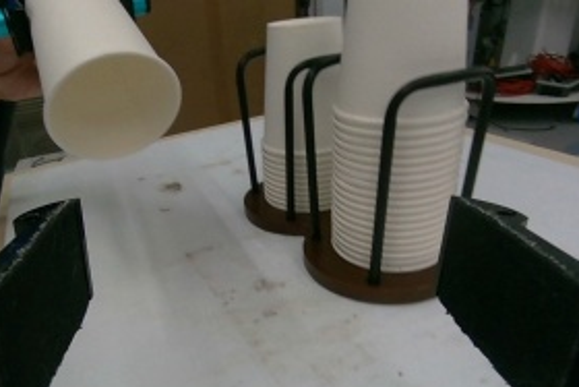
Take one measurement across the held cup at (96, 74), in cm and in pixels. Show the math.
Physical size ≈ 5.8 cm
Edges: (41, 83), (166, 63)
Apparent size = √((166 − 41)² + (83 − 63)²) = 127 px
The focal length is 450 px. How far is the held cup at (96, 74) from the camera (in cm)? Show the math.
Distance from the camera = focal length × physical size / apparent size = 450 × 5.8 / 127 = 20.6 cm
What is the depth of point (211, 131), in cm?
64.8
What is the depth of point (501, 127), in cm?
218.4
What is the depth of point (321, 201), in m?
0.357
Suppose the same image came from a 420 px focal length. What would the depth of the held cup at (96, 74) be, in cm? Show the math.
Distance from the camera = focal length × physical size / apparent size = 420 × 5.8 / 127 = 19.2 cm
